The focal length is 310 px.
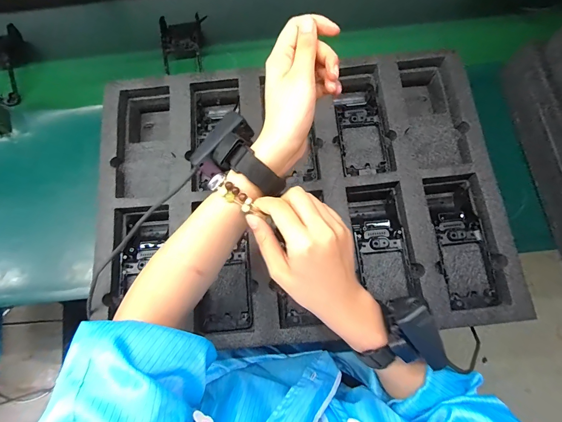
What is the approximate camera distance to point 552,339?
1.081m

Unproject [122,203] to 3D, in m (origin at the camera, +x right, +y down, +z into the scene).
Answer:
(-0.239, -0.011, 0.467)

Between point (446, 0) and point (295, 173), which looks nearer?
point (295, 173)

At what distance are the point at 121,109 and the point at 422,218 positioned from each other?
0.506 m

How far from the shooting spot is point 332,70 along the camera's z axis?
295mm

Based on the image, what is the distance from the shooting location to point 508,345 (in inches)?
43.19

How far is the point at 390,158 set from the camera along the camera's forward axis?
18.89 inches

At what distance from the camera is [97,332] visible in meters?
0.268

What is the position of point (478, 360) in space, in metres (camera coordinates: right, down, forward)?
(0.705, 0.533, 1.101)

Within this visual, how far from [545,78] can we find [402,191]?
30.5 centimetres

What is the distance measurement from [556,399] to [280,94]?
1399mm

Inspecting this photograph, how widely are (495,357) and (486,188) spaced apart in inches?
38.02

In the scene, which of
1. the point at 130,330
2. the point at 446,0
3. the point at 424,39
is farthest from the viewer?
the point at 446,0

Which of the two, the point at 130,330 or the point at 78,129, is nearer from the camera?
the point at 130,330

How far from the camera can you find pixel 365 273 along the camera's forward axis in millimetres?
448

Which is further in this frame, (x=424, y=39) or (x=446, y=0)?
(x=446, y=0)

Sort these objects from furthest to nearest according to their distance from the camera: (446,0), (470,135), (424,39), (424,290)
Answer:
1. (446,0)
2. (424,39)
3. (470,135)
4. (424,290)

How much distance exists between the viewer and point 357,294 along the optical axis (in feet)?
0.993

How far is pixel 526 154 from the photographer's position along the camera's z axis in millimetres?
538

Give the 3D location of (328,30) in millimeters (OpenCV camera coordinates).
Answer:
(46, -171, 294)

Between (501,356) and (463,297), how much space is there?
0.934m

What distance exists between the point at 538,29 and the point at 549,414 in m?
1.183

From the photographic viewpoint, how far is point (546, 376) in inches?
41.81
